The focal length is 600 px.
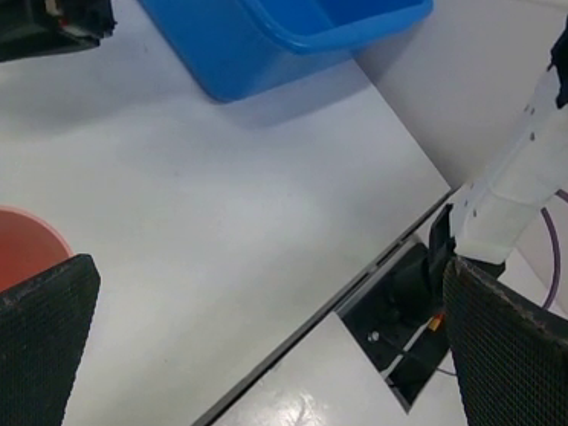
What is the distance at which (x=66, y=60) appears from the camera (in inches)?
23.12

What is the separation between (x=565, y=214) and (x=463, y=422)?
351mm

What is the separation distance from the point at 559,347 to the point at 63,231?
47.1cm

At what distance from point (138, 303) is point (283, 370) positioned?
0.149m

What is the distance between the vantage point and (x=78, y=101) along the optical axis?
0.572 metres

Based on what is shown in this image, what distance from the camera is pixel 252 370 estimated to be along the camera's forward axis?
1.787 ft

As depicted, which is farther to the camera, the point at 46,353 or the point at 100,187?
the point at 100,187

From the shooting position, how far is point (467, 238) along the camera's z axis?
0.561m

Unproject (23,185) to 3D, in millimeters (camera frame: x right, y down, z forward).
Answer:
(-217, -23, 500)

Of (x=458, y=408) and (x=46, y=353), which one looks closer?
(x=46, y=353)

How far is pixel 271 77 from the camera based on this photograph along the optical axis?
66.8 centimetres

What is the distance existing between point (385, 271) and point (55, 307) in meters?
0.615

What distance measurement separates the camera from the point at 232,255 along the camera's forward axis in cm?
59.4

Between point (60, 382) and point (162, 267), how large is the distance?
41.9cm

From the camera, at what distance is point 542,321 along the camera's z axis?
3.92 inches

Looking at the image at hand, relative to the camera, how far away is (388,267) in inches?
28.37

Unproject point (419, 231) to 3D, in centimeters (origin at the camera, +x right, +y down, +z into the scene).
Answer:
(17.9, 2.4, 79.6)

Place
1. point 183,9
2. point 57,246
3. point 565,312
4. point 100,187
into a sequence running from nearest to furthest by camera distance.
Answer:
point 57,246 → point 100,187 → point 183,9 → point 565,312

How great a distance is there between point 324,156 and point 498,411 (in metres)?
0.656

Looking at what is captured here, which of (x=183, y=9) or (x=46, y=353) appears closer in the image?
(x=46, y=353)

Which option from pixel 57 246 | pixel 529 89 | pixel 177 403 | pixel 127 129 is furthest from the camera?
pixel 529 89

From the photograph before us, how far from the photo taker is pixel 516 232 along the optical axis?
0.543 metres

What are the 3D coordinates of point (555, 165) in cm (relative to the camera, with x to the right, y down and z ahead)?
(21.7, -3.8, 47.5)
